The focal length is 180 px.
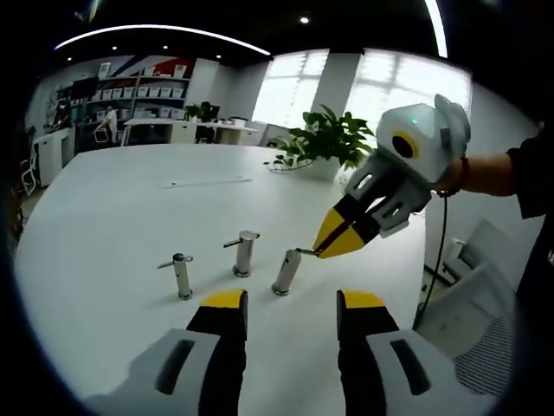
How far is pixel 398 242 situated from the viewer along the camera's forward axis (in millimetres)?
481

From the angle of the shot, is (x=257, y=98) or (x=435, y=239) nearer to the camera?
(x=435, y=239)

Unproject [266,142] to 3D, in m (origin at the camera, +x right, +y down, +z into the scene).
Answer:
(-0.260, -0.803, 2.029)

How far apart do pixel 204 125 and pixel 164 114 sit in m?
2.101

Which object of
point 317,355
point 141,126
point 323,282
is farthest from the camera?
point 141,126

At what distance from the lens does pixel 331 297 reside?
242mm

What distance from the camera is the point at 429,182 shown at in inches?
4.91

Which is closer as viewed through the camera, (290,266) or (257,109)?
(290,266)

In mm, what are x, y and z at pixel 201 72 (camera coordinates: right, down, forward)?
(-2381, -3792, 3510)

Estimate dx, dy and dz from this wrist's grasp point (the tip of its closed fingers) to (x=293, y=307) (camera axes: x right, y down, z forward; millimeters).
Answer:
(3, 63, 96)

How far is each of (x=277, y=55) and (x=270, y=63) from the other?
0.274m

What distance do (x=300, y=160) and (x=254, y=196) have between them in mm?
386

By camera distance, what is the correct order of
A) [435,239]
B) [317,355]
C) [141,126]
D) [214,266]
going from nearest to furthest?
1. [317,355]
2. [214,266]
3. [435,239]
4. [141,126]

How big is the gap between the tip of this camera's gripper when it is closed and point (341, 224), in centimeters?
8.9

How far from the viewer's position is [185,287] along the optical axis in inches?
6.54

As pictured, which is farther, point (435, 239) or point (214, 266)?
point (435, 239)

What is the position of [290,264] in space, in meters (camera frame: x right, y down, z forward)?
(0.002, 0.061, 0.204)

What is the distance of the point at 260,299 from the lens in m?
0.210

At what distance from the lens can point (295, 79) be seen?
9.945 ft

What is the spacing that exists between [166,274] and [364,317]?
23.1cm

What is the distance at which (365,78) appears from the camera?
2.072 meters

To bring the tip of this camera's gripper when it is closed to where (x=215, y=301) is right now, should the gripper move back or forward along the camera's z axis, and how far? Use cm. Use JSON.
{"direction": "back", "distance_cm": 3.4}

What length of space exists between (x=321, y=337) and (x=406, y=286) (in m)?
0.234

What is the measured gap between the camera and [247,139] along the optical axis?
123.91 inches

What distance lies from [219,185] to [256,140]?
3099mm

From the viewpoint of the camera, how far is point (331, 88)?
7.962 ft

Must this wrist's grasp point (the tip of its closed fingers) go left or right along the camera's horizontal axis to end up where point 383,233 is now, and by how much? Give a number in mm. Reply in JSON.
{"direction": "right", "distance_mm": 86}
